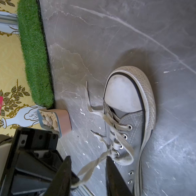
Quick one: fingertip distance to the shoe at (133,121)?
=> 9.3cm
